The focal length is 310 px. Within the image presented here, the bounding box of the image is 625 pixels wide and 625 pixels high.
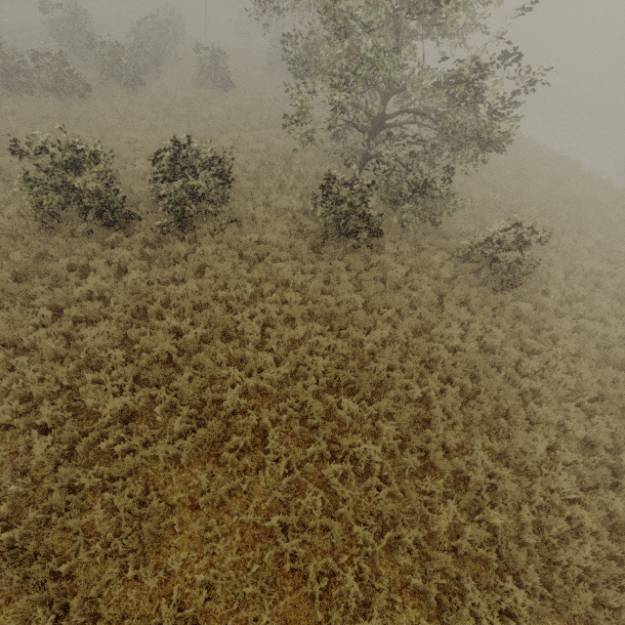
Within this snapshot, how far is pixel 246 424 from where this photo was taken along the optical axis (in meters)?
6.89

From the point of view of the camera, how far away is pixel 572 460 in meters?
7.14

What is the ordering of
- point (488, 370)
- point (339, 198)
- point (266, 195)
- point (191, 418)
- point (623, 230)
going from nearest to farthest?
1. point (191, 418)
2. point (488, 370)
3. point (339, 198)
4. point (266, 195)
5. point (623, 230)

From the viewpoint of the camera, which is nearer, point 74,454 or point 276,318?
point 74,454

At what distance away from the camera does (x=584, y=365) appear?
30.8 ft

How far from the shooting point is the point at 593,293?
12148mm

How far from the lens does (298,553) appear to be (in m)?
5.30

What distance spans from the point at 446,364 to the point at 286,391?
4.50 meters

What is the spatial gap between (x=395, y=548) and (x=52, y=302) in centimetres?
977

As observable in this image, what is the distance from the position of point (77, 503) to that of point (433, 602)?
6.32 metres

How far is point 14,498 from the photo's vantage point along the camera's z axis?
210 inches

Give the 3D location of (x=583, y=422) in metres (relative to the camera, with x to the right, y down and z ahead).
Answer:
(6.91, 2.80, 7.97)

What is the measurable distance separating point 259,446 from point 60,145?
396 inches

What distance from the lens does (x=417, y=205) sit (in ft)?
36.9

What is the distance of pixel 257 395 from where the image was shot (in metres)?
7.45

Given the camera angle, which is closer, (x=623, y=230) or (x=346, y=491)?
(x=346, y=491)

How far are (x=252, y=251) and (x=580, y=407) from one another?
10.8 meters

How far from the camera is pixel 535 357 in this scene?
927 centimetres

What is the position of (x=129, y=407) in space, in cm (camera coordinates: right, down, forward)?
(-384, 199, 655)

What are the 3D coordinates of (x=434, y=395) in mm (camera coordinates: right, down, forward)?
(3064, 2104, 7875)

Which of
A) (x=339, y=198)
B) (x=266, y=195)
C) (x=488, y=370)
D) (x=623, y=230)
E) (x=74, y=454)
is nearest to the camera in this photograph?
(x=74, y=454)

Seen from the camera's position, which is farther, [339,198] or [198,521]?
[339,198]

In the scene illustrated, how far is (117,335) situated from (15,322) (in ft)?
7.39
